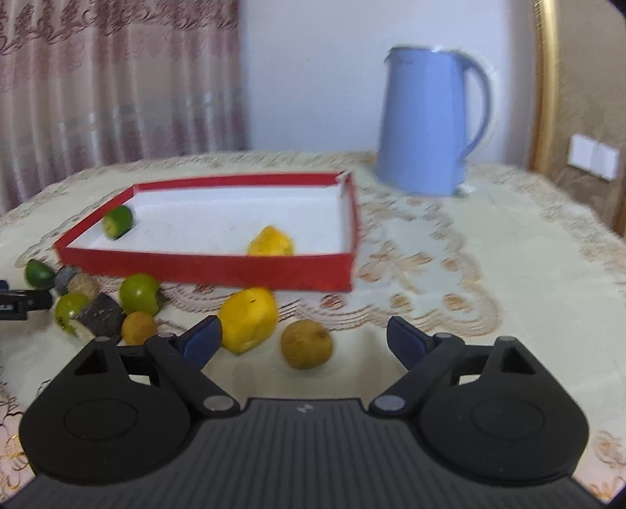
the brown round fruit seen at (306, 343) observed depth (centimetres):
15.5
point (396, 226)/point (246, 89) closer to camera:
point (396, 226)
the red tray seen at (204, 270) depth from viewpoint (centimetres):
22.0
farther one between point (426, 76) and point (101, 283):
point (426, 76)
